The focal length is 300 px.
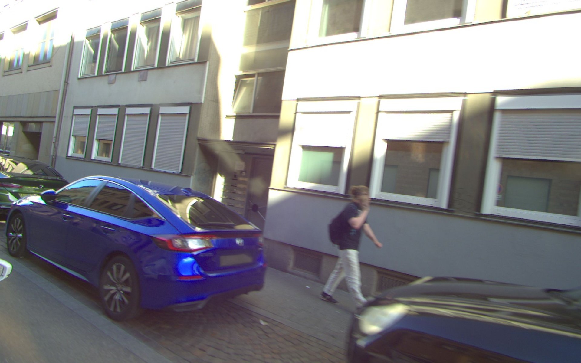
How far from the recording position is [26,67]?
13025mm

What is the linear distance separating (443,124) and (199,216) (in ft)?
12.3

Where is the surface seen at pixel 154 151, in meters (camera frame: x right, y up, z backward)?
(-3.64, 0.97, -7.90)

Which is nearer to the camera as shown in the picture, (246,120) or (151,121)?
(246,120)

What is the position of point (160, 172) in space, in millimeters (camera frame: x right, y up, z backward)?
(-3429, 434, -7796)

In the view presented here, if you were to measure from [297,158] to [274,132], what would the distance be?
142 cm

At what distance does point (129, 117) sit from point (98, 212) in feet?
19.9

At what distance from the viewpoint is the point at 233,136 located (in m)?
7.60

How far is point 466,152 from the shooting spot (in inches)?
170

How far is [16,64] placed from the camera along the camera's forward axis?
14015 millimetres

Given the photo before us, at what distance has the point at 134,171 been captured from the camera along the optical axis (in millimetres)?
8378

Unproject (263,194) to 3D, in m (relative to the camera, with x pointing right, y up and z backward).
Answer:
(-0.68, -0.12, -7.12)

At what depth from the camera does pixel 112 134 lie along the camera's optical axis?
9.16 meters

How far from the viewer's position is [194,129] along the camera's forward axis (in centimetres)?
725

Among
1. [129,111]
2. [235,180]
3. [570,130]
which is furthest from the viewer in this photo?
[129,111]

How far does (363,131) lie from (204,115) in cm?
407

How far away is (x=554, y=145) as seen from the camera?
12.6ft

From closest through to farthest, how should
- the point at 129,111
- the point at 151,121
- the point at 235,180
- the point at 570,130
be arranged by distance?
1. the point at 570,130
2. the point at 235,180
3. the point at 151,121
4. the point at 129,111

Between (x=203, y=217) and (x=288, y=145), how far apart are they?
2.77 metres

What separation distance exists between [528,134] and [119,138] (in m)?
9.68

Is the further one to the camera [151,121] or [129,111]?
[129,111]

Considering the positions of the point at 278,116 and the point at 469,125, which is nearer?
the point at 469,125

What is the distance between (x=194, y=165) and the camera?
718cm
